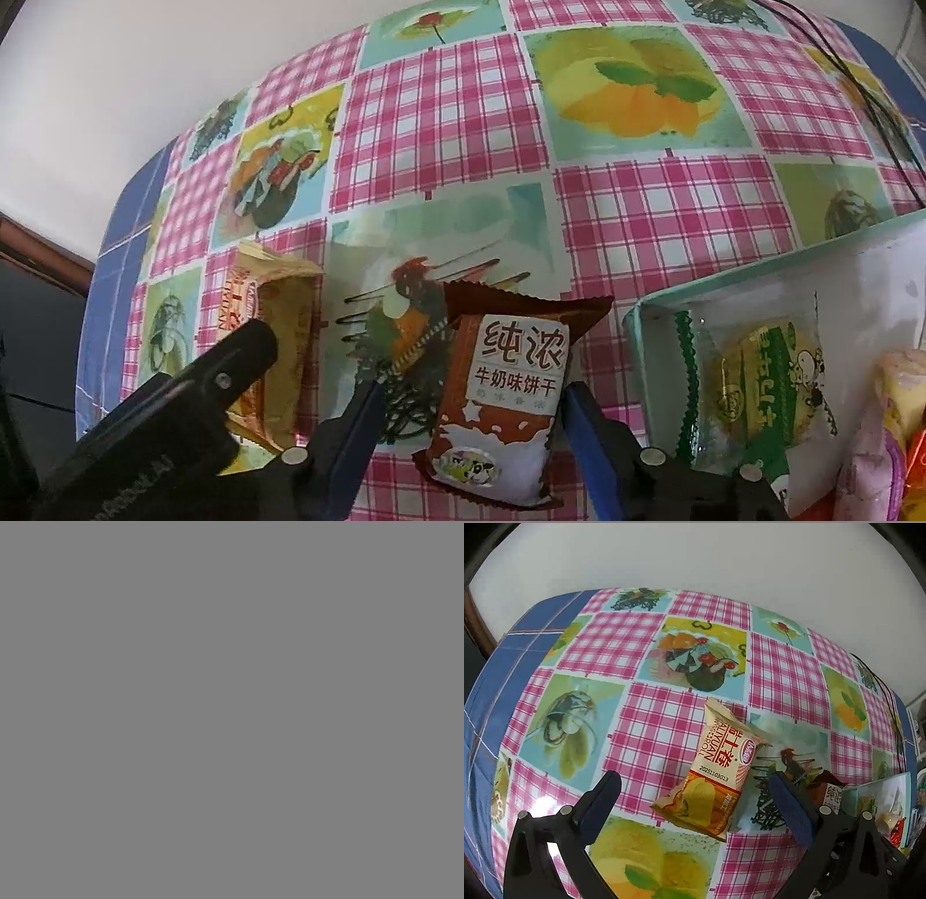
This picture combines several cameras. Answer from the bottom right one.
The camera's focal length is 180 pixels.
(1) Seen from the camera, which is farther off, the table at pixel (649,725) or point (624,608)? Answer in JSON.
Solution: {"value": "point (624,608)"}
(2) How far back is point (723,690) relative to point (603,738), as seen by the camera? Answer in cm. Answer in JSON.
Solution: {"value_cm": 3.0}
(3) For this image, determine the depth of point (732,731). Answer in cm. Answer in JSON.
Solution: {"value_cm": 12.4}
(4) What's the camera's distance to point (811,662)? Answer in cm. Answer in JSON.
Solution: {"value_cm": 21.9}
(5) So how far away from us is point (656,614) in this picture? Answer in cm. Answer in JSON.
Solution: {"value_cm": 22.1}
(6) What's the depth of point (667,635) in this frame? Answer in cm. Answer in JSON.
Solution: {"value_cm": 20.5}
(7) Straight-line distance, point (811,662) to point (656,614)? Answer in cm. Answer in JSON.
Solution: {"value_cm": 24.5}
